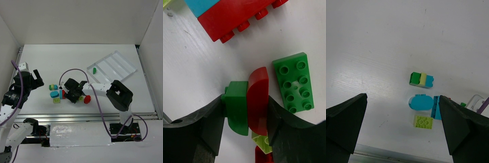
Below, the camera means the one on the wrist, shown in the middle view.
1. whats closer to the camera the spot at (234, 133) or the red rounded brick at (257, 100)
The red rounded brick at (257, 100)
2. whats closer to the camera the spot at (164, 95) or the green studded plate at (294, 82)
The green studded plate at (294, 82)
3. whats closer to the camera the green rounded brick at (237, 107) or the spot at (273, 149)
The spot at (273, 149)
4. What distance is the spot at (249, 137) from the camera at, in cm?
17.8 cm
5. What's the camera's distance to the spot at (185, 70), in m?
0.143 m
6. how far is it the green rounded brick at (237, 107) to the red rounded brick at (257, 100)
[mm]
20 mm
